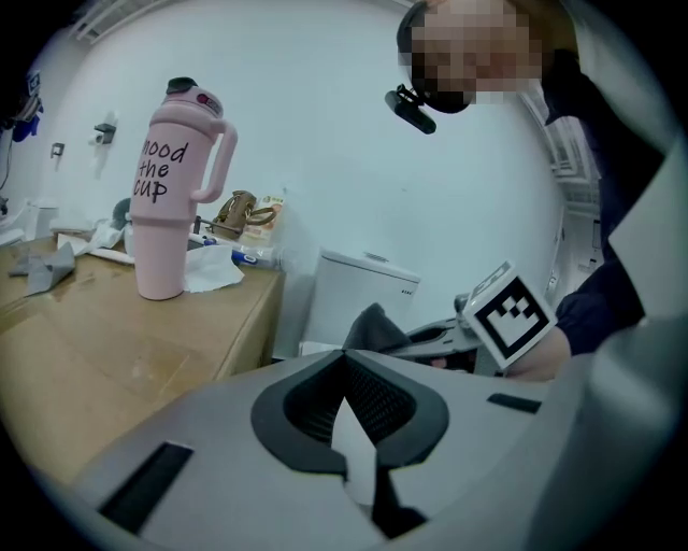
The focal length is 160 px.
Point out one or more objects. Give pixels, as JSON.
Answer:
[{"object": "cloth", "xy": [372, 322]}, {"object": "pink cup", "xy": [173, 189]}]

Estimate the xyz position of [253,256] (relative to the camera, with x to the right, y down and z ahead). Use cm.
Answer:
(-20.7, -4.1, 34.3)

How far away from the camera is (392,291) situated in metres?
0.52

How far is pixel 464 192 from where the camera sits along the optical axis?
68.4cm

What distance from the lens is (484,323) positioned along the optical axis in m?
0.11

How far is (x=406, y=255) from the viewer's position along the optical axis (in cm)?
71.7

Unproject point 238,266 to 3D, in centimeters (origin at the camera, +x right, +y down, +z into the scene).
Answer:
(-24.0, -1.9, 33.1)

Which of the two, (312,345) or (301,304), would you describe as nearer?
(312,345)

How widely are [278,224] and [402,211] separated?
0.51 metres

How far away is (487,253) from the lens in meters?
0.81

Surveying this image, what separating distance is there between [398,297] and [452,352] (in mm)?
395

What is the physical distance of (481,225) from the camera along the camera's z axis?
75.3cm

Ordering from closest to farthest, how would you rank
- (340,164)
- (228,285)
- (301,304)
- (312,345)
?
1. (228,285)
2. (312,345)
3. (340,164)
4. (301,304)

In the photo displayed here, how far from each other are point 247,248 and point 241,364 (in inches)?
11.74

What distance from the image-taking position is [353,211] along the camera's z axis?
625 millimetres

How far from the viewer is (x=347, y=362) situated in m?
0.10

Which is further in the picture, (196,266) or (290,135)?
(290,135)

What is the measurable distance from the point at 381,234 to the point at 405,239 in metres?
0.12
